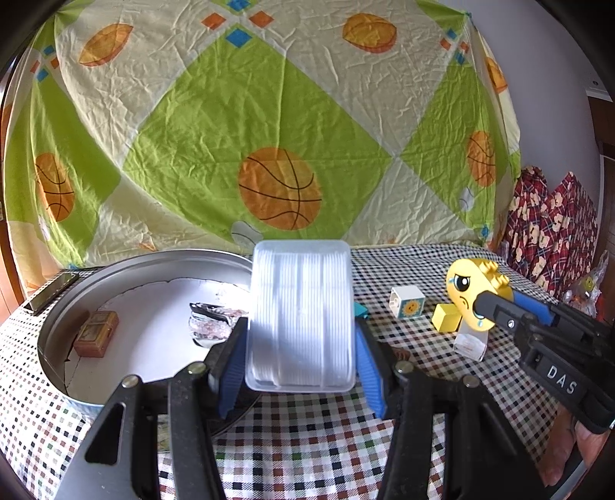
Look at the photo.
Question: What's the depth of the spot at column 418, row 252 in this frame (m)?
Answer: 0.490

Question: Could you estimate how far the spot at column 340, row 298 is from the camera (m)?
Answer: 0.114

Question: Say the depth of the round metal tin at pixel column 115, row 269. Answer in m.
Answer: 0.263

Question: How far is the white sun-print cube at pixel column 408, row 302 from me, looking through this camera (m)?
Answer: 0.275

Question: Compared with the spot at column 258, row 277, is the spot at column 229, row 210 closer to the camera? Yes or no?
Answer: no

